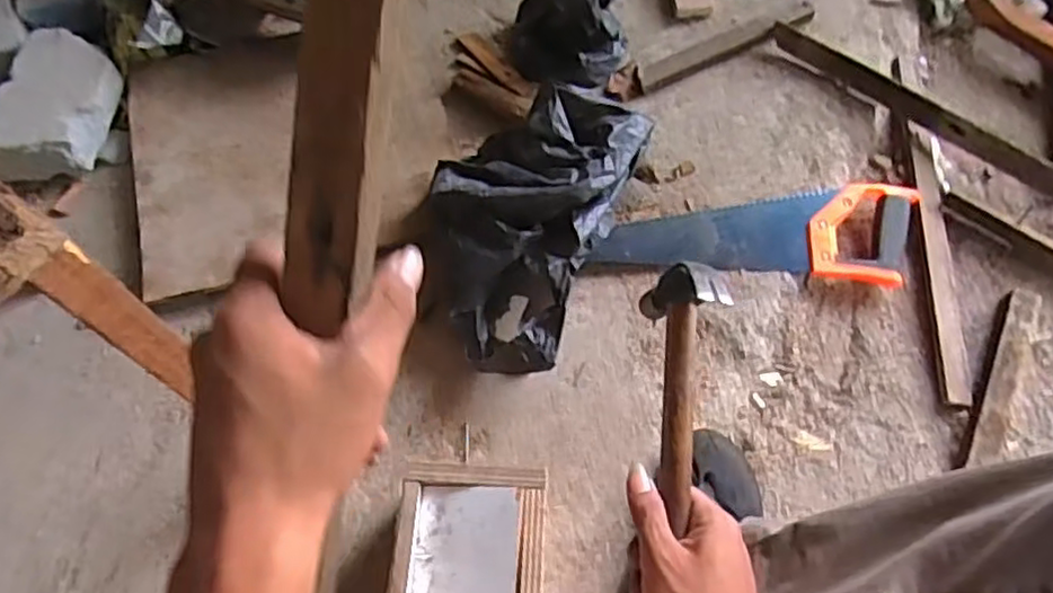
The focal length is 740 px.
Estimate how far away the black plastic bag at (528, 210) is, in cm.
78.1
